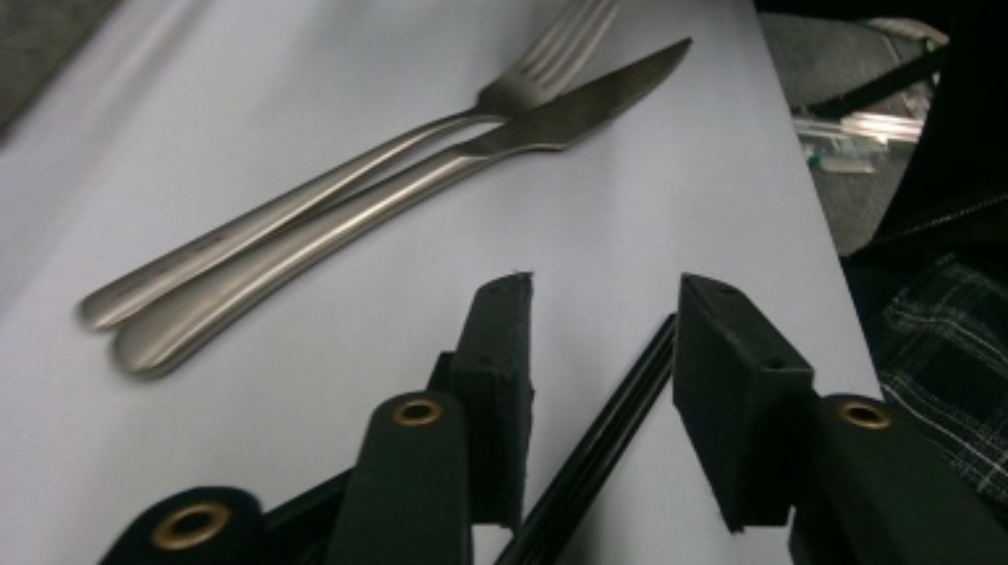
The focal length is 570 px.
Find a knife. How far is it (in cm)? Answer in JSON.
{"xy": [163, 333], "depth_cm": 14.0}
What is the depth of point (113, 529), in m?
0.118
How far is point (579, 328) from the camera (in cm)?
15.7
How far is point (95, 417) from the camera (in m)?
0.131
